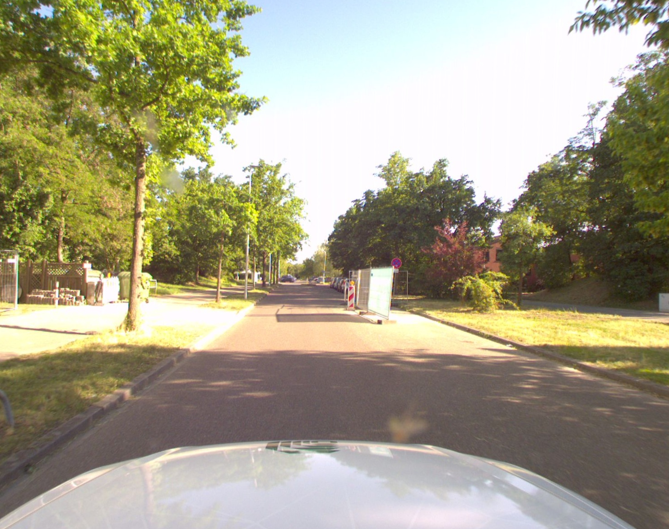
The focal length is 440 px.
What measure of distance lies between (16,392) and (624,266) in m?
30.6

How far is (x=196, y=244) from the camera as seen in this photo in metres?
47.4

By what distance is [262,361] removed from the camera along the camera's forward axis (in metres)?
7.96

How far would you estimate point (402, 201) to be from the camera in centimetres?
3897

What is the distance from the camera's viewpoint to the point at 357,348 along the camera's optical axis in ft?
31.5

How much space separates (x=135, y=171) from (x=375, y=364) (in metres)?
7.83

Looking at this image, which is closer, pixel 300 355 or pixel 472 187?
pixel 300 355

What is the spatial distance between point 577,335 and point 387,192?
77.2ft

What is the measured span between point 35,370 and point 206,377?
2463 mm

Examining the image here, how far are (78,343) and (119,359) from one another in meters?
2.00

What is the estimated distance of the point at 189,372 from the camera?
7105mm

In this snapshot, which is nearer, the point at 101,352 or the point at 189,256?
the point at 101,352

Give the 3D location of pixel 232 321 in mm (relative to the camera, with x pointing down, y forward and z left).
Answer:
(1996, 15240, 3716)

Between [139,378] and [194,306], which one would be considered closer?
[139,378]

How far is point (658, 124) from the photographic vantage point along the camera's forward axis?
4949 millimetres

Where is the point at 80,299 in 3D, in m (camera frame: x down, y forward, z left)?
(1.43, 17.03, 10.50)

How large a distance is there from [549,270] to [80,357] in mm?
36166

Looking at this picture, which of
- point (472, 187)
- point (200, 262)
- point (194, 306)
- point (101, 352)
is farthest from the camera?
point (200, 262)

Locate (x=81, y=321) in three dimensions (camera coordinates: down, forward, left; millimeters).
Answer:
(1665, 12326, 7576)

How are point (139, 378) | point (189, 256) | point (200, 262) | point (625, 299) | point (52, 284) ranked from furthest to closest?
point (200, 262) → point (189, 256) → point (625, 299) → point (52, 284) → point (139, 378)

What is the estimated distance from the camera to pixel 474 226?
34.3 metres

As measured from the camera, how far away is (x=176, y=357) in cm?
790

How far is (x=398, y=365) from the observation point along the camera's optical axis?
7803 mm
